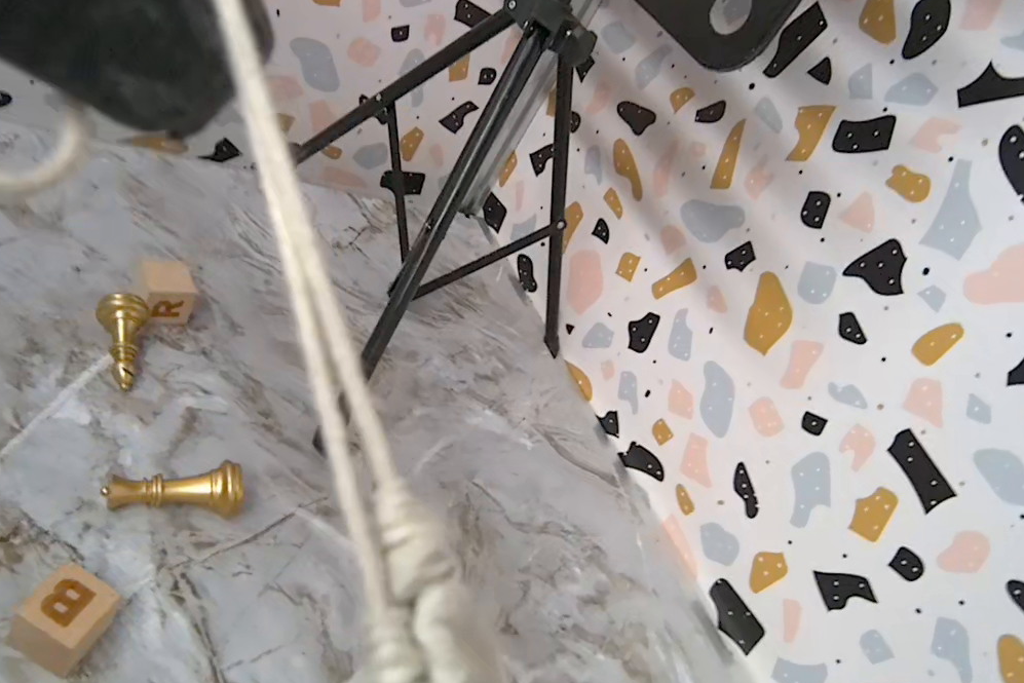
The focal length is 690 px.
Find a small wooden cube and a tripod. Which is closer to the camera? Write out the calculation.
Small wooden cube: pixel (65, 613), depth ≈ 30.2 cm
Tripod: pixel (537, 10), depth ≈ 46.9 cm
Compare the depths: 30.2 < 46.9
Closer: small wooden cube
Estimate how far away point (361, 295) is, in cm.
60.0
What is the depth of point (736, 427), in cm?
59.1
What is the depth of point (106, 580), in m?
0.348
